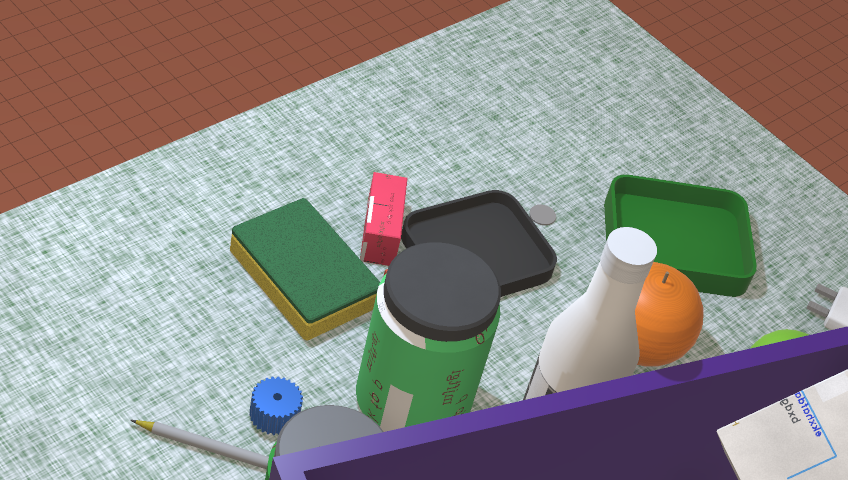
| the spot at pixel (x=295, y=159) camera distance | 49 in |
| shallower of the pen at (x=204, y=443) and the tray at (x=688, y=229) | the pen |
| camera-to-jar at (x=428, y=336) distance | 39 in |
| est. distance the jar at (x=428, y=336) to the pen at (x=204, y=443) | 7 in |
| the box at (x=383, y=219)/the spot at pixel (x=138, y=75) closer to camera | the box at (x=383, y=219) |
| the spot at pixel (x=671, y=348) rearward offset from the spot at pixel (x=623, y=274) | 8 in |
| the tray at (x=688, y=229)–the box at (x=383, y=219) distance | 10 in |
